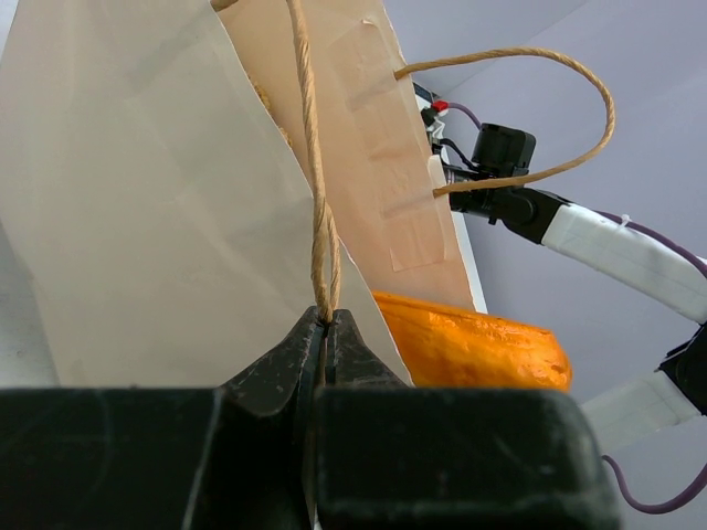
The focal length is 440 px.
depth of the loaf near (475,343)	0.179 metres.
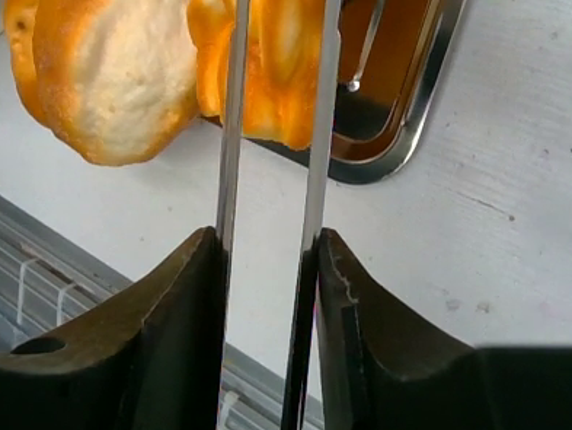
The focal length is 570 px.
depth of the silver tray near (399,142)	0.280 metres.
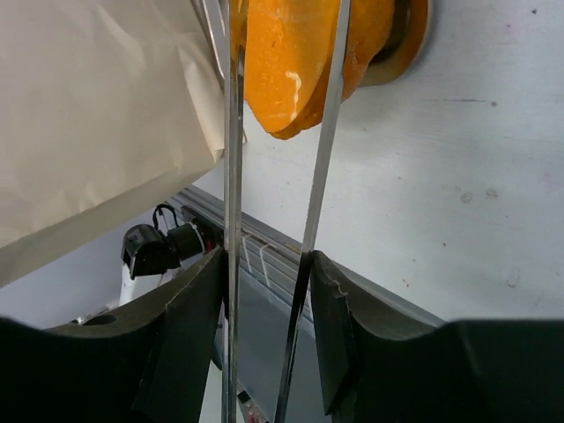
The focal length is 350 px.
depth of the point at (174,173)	0.372 metres.
